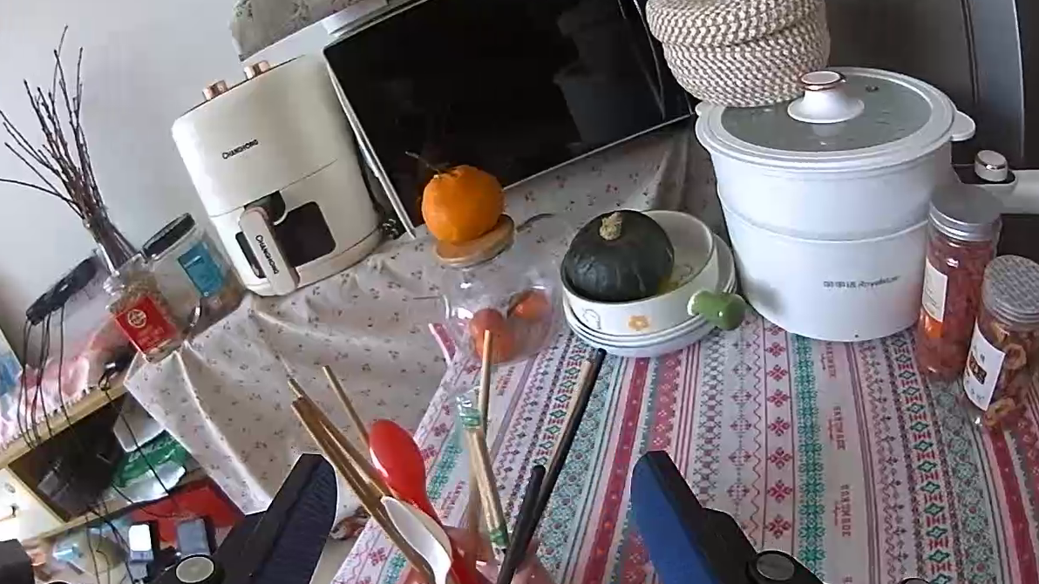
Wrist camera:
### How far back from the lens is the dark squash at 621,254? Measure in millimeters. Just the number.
448

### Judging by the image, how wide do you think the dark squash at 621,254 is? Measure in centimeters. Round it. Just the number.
10

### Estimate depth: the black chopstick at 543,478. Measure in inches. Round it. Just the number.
9

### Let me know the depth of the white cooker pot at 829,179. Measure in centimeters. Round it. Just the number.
29

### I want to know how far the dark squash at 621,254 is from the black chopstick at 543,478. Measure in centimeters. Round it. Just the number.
26

